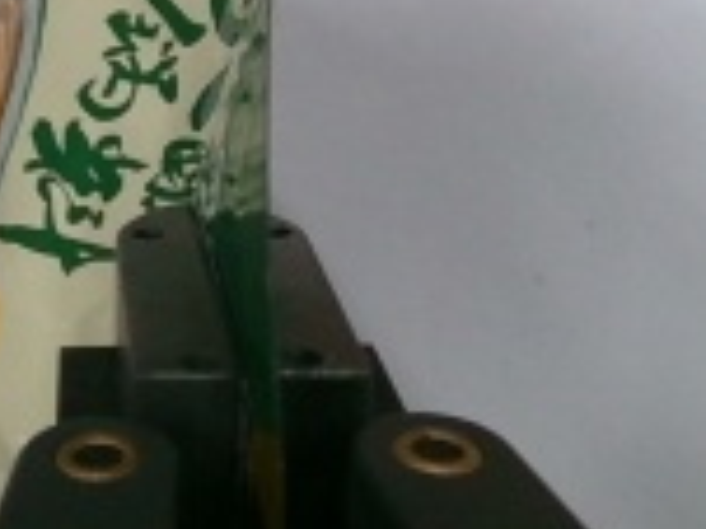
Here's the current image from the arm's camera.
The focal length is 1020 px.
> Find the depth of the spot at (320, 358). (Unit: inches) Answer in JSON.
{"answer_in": 3.2}
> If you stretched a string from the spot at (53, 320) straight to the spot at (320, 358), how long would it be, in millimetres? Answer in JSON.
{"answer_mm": 89}
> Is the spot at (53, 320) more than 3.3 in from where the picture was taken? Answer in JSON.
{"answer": true}
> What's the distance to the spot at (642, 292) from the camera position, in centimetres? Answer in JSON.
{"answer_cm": 19.1}
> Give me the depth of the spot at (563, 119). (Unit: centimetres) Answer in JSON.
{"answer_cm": 20.2}
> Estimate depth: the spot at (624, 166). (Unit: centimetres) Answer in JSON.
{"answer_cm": 19.8}
